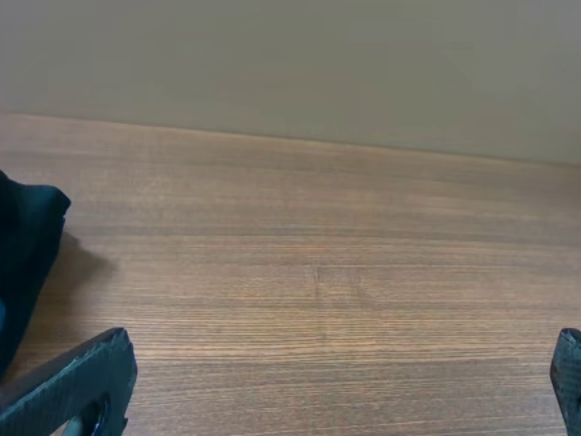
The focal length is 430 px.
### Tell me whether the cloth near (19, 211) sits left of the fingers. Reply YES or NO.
YES

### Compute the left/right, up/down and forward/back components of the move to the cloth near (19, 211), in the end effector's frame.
left by 0.219 m, down by 0.062 m and forward by 0.182 m

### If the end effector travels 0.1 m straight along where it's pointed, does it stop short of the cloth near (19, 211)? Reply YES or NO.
YES

